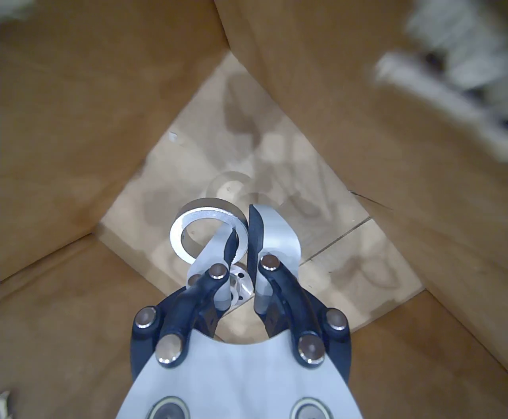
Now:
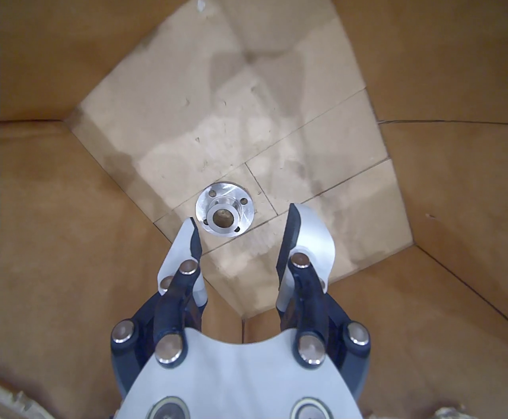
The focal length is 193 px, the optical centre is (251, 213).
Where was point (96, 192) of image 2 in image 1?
[122, 288]
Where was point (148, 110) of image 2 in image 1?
[151, 217]
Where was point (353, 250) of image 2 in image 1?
[359, 304]
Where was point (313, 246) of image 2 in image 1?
moved
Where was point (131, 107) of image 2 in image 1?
[138, 217]
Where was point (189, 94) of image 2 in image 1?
[179, 200]
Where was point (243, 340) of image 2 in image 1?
hidden
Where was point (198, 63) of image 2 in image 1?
[181, 177]
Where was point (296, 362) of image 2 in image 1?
on the gripper
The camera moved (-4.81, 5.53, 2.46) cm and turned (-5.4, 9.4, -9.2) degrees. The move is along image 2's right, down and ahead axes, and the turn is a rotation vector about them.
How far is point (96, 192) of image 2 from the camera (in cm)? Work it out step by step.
In image 1: (122, 288)
Lens distortion: too large to triangulate
Depth by eye ≈ 16.2 cm
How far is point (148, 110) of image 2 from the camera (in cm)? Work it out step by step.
In image 1: (151, 217)
Lens distortion: too large to triangulate
Depth by eye ≈ 15.8 cm
